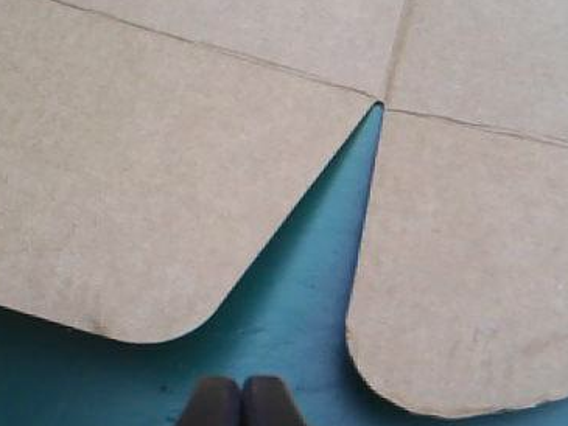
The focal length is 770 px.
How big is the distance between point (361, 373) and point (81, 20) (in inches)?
5.26

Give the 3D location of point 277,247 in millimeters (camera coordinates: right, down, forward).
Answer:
(-2, 10, 213)

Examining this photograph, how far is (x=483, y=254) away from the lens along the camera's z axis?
8.33 inches

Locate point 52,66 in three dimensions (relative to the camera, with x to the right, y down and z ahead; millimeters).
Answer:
(-68, -43, 223)

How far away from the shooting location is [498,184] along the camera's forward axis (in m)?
0.220

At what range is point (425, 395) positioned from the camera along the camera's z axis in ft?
0.643

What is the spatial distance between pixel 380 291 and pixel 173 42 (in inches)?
3.83

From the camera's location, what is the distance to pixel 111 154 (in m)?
0.212

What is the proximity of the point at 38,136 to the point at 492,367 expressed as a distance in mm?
137

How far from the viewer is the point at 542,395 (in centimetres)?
19.7

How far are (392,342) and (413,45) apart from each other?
9.2 centimetres

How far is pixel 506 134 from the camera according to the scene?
0.742 feet

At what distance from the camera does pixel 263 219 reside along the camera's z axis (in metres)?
0.209

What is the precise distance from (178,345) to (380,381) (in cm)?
5.4

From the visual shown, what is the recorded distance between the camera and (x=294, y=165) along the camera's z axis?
218 millimetres

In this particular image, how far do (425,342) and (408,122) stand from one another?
65 mm

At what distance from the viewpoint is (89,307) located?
0.627ft

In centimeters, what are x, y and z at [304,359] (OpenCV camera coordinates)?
(0.5, 3.9, 20.2)
